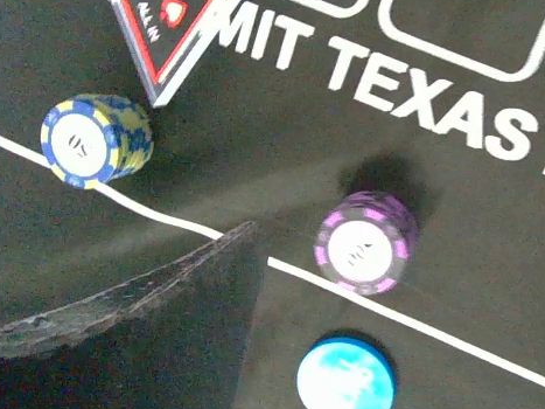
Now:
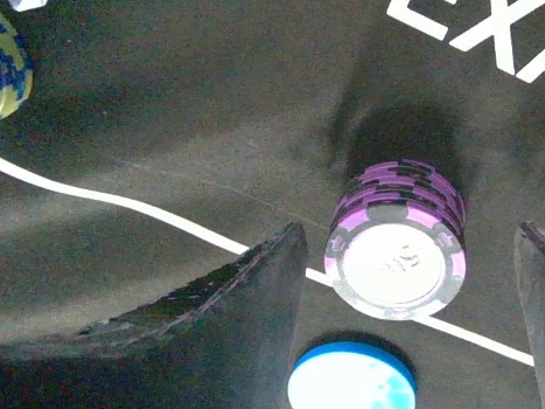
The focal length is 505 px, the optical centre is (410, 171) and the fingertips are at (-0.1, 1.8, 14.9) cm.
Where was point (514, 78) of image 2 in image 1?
[434, 133]
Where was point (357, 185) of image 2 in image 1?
[341, 204]
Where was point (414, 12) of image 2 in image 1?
[373, 96]
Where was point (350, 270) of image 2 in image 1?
[332, 257]
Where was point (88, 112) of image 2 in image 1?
[183, 167]
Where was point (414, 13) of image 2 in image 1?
[373, 97]
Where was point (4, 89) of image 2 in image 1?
[139, 150]
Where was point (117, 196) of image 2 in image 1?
[195, 224]
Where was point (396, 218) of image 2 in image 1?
[357, 216]
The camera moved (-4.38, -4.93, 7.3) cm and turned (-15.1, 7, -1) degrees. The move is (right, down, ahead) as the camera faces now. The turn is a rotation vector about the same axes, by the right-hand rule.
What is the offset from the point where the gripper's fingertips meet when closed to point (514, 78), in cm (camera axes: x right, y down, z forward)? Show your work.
Match in image 1: (434, 133)
Lens distortion: small
With the camera's turn undone = (434, 133) rotated by (15.1, -7, 1) degrees = (373, -7)
Disparity in x = 373 - 514 = -141 px
Pixels from centre = 373 - 410 = -37 px
Depth = (focal length * move right - pixels from centre * move ahead) / disparity = (505 * (-4.38) - (-37) * 7.3) / (-141) = (-2211.9 - (-270.1)) / (-141) = -1941.8 / (-141) = 13.8 cm
Right of the camera = (x - centre x) * depth / focal length = (514 - 410) * 13.8 / 505 = 2.8 cm
Down from the camera = (y - centre y) * depth / focal length = (78 - 171) * 13.8 / 505 = -2.5 cm
From the fingertips = (right, down, depth) - fingertips = (2.8, -2.5, 13.8) - (-0.1, 1.8, 14.9) = (2.9, -4.3, -1.1) cm
Between the fingers? no
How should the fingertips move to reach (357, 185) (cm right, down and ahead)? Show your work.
Match in image 1: (341, 204)
Lens distortion: small
With the camera's turn undone = (341, 204) rotated by (15.1, -7, 1) degrees = (275, 67)
Disparity in y = 67 - 185 = -118 px
Pixels from centre = 67 - 171 = -104 px
Depth = (focal length * move down - pixels from centre * move ahead) / disparity = (505 * (-4.93) - (-104) * 7.3) / (-118) = (-2489.65 - (-759.2)) / (-118) = -1730.45 / (-118) = 14.7 cm
Right of the camera = (x - centre x) * depth / focal length = (357 - 410) * 14.7 / 505 = -1.5 cm
Down from the camera = (y - centre y) * depth / focal length = (185 - 171) * 14.7 / 505 = 0.4 cm
From the fingertips = (right, down, depth) - fingertips = (-1.5, 0.4, 14.7) - (-0.1, 1.8, 14.9) = (-1.4, -1.4, -0.2) cm
Between the fingers? maybe
